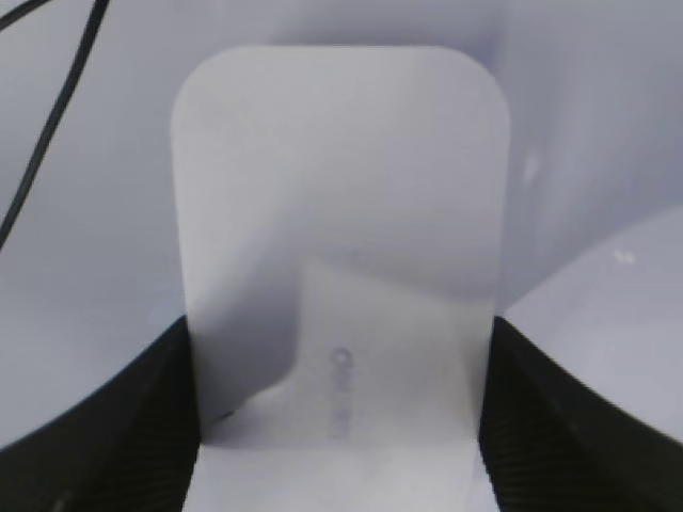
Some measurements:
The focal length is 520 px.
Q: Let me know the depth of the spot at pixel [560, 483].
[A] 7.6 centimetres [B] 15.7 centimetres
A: [A] 7.6 centimetres
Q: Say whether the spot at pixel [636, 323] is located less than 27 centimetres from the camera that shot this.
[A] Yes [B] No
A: [A] Yes
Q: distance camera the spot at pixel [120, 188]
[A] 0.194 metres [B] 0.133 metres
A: [B] 0.133 metres
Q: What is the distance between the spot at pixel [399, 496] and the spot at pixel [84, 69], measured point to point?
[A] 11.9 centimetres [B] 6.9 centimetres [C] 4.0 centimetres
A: [A] 11.9 centimetres
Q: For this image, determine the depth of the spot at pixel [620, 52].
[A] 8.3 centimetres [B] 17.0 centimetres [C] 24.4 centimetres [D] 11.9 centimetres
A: [D] 11.9 centimetres
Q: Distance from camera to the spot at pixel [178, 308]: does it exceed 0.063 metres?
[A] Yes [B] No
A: [A] Yes
